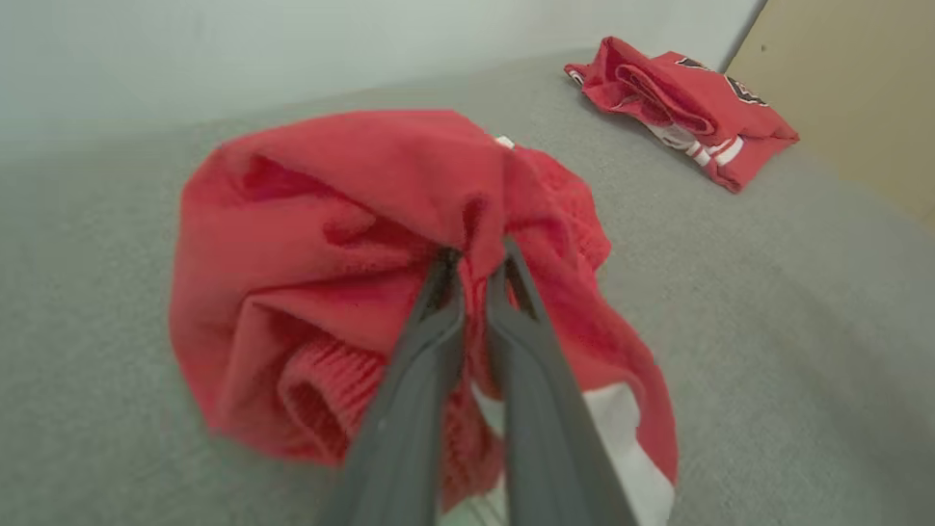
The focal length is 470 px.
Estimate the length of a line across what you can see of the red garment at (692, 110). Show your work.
True span ≈ 18.2 cm
Endpoints: (598, 51), (769, 158)
Span in the image = √((769 - 598)² + (158 - 51)²) = 202 px
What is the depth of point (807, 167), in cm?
45.8
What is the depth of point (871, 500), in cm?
20.7
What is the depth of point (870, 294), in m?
0.322
